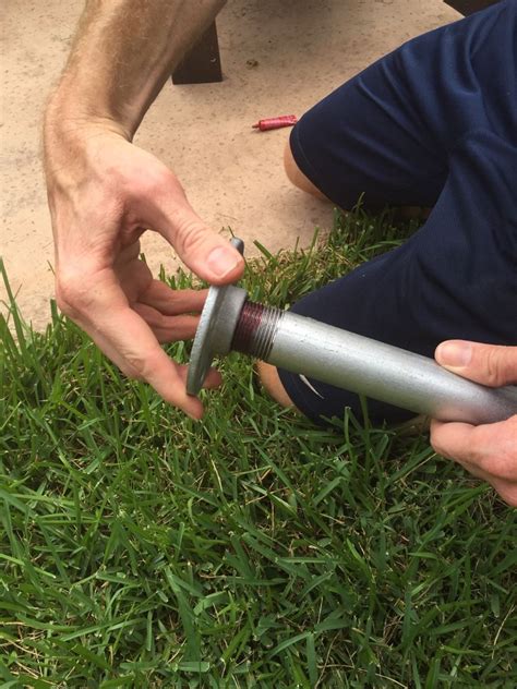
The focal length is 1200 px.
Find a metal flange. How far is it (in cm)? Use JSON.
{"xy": [215, 328], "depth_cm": 68.2}
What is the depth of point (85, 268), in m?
0.719
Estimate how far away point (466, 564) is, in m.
0.833
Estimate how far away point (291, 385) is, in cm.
92.2
